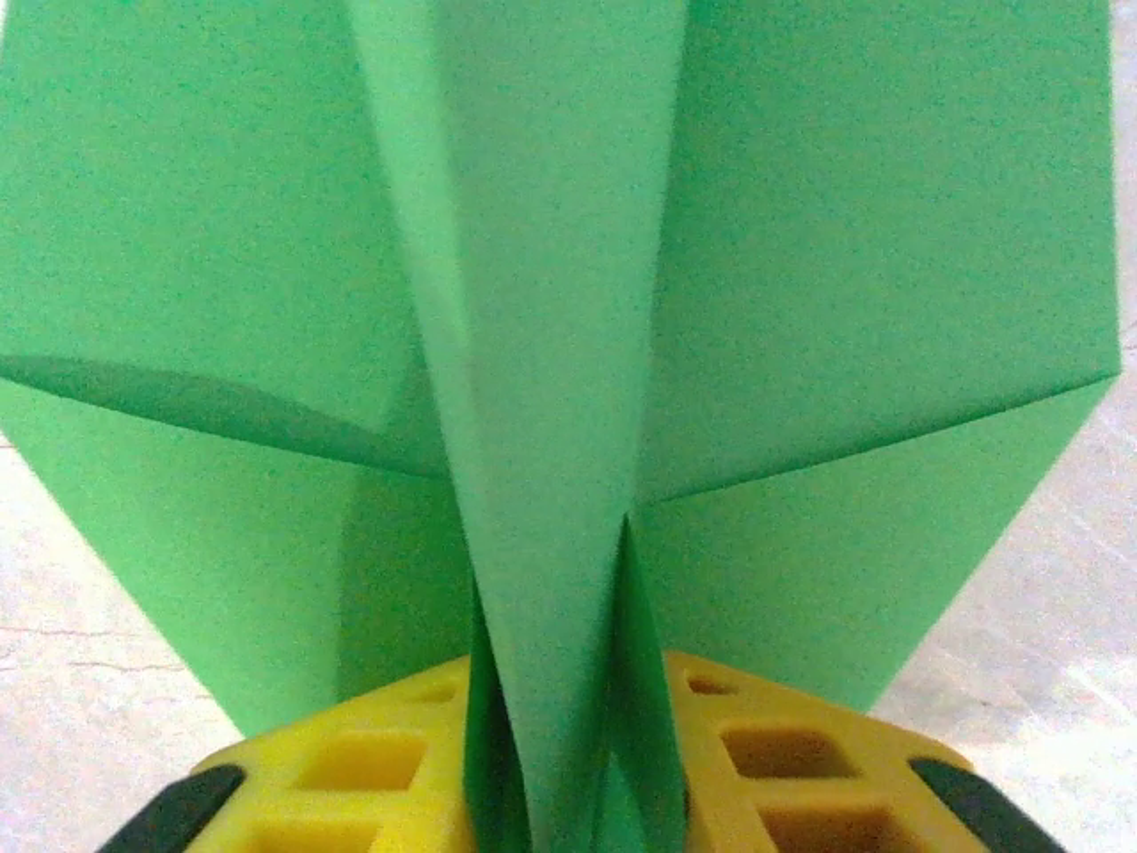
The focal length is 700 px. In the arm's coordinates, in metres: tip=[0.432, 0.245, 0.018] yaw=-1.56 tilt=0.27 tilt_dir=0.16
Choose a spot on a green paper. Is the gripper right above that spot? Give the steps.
Green paper: pixel (807, 578)
Where the gripper would land: (571, 692)
Gap right in the picture ≈ 0.029 m
Gap up in the picture ≈ 0.017 m
Picture right, in the arm's axes = (cos(yaw), sin(yaw)) = (cos(-1.56), sin(-1.56)) = (0.011, -1.000)
Picture up, in the arm's axes = (-sin(yaw), cos(yaw)) = (1.000, 0.011)
Move = gap right · picture right + gap up · picture up = 0.029 · (0.011, -1.000) + 0.017 · (1.000, 0.011) = (0.017, -0.029) m
Target = tip + move = (0.432, 0.245) + (0.017, -0.029) = (0.449, 0.216) m
Distance to move = √(0.017² + (-0.029)²) = 0.034 m
Lined up (within 0.02 m)? 0.034 ≥ 0.02, so no
